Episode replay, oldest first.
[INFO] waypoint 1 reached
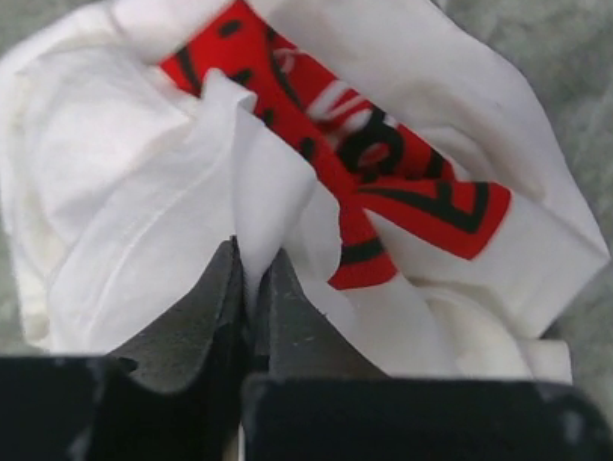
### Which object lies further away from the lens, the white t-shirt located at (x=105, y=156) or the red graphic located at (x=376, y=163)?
The red graphic, I'd say.

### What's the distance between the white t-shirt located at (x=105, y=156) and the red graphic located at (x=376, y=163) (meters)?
The distance is about 0.118 m.

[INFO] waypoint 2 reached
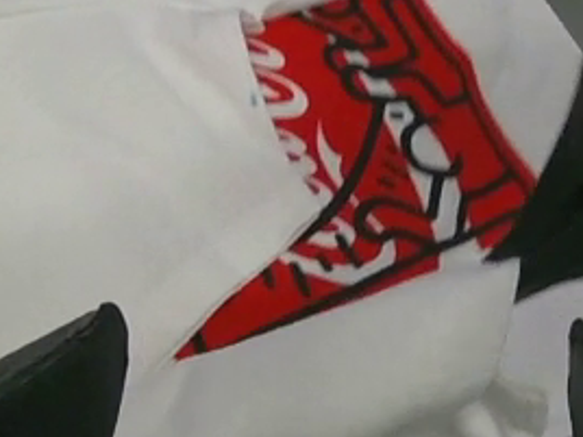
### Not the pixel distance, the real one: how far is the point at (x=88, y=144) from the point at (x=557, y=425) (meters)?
0.292 m or so.

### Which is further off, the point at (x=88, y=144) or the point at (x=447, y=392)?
The point at (x=88, y=144), it's more distant.

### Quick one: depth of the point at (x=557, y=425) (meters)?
The point at (x=557, y=425) sits about 0.460 m away.

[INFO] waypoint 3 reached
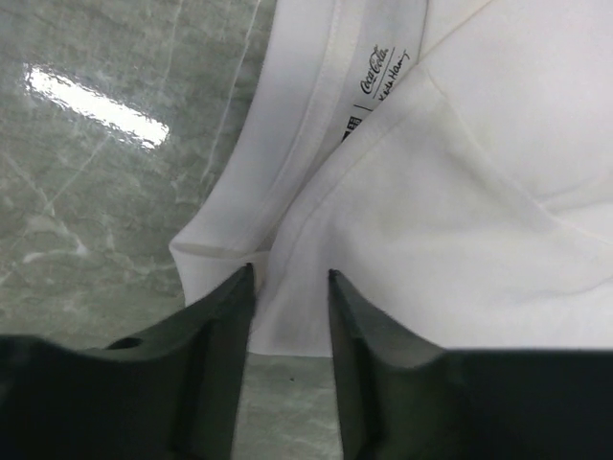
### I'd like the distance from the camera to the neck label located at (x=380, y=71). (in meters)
About 0.140 m from the camera.

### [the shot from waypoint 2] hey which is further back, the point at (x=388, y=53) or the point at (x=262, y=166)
I think the point at (x=388, y=53).

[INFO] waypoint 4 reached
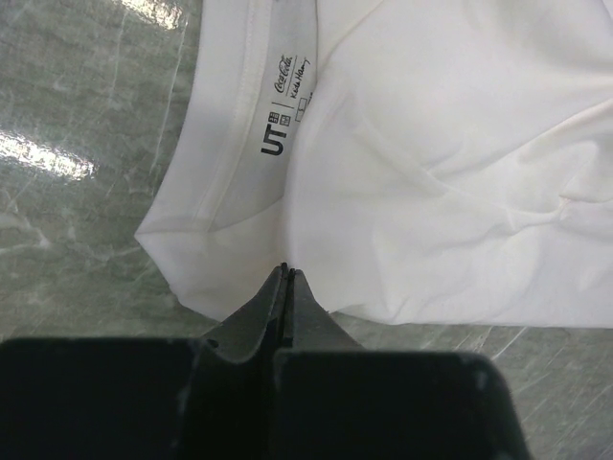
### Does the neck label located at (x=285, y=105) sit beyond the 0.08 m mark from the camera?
yes

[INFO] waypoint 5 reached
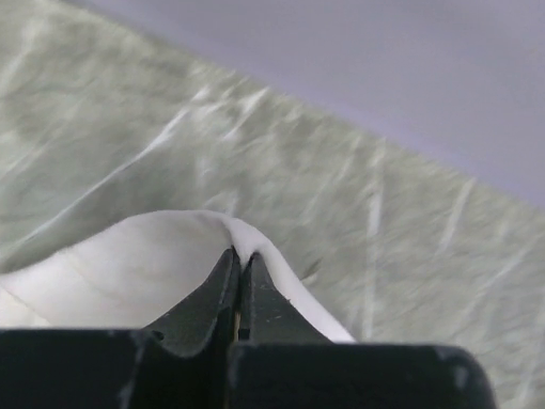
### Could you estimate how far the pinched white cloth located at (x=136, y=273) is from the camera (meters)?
The depth is 0.193 m.

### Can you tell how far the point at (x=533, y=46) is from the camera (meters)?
It's about 0.303 m away.

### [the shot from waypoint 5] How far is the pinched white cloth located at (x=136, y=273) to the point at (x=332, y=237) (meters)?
The distance is about 0.111 m.

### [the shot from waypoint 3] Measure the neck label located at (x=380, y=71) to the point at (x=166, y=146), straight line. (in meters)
Roughly 0.084 m in a straight line.

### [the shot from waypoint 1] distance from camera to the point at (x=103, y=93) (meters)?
It's roughly 0.231 m from the lens.

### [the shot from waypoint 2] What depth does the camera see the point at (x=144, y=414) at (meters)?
The point at (x=144, y=414) sits about 0.287 m away.

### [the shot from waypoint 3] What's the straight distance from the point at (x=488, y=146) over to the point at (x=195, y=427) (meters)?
I'd say 0.148 m.

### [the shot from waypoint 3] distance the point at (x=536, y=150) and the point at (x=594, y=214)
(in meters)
Around 0.057 m, point to point.

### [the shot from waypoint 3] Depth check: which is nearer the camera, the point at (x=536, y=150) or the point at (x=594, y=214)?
The closer one is the point at (x=536, y=150).

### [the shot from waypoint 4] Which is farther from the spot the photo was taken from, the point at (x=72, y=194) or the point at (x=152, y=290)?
It would be the point at (x=152, y=290).

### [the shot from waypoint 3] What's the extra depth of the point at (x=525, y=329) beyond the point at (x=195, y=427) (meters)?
0.131 m farther.

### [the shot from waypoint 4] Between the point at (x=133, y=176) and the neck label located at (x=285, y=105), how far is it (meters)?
0.079 m or so.

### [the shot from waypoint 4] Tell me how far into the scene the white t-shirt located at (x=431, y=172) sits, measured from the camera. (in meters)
Estimated at 0.219 m.

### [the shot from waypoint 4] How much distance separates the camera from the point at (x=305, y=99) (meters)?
It's 0.185 m away.

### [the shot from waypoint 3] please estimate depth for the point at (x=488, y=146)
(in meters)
Around 0.156 m.

